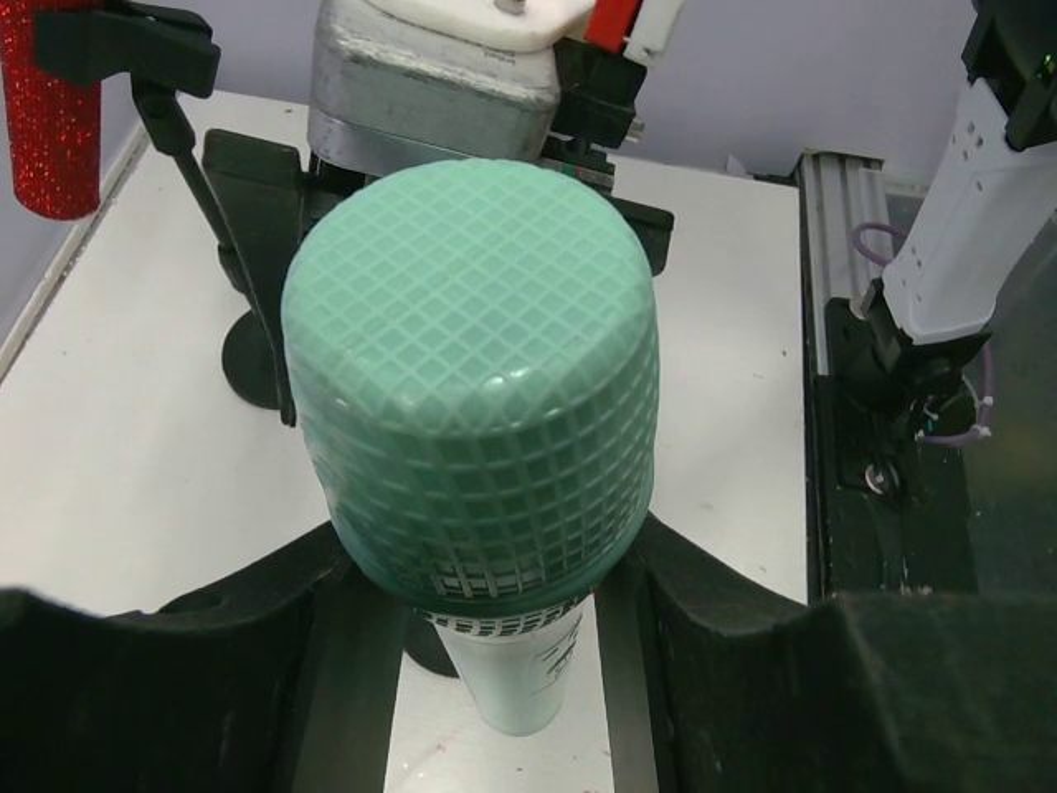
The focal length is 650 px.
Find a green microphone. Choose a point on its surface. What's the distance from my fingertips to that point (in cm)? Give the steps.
Where the fingertips would meet: at (505, 486), depth ≈ 14.9 cm
Green microphone: at (471, 309), depth ≈ 6.2 cm
Ahead = object depth − fingertip depth = 6.2 − 14.9 = -8.7 cm
Right of the fingertips ≈ 0.0 cm
Down from the fingertips ≈ -2.8 cm
Distance = √(ahead² + right² + down²) = √((-8.7)² + 0.0² + (-2.8)²) = 9.1 cm
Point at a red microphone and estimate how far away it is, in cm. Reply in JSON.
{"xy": [53, 114], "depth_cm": 31.1}
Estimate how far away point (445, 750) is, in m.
0.453
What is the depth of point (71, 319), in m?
0.586
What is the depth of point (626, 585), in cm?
9.3
